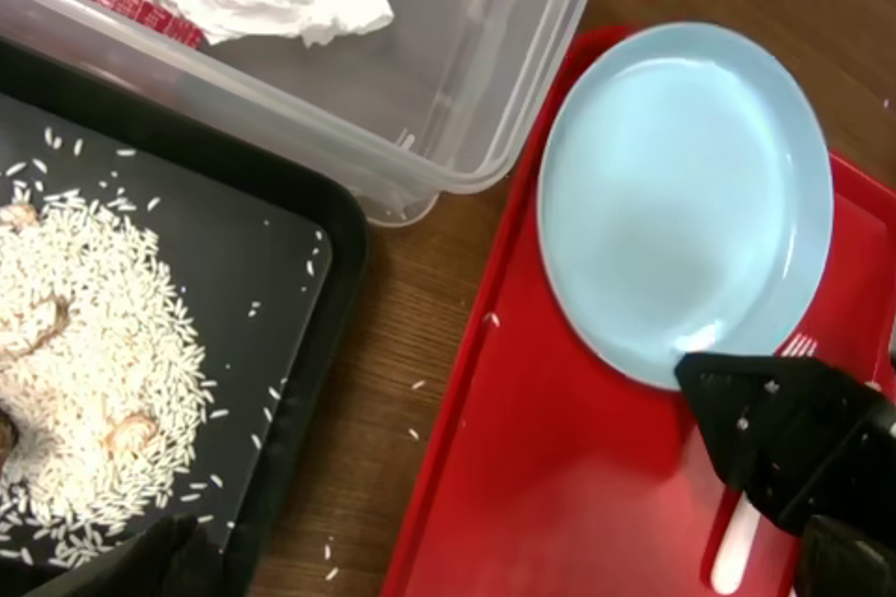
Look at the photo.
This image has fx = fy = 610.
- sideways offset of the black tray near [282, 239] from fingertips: left by 0.10 m
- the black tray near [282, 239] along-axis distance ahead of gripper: 0.18 m
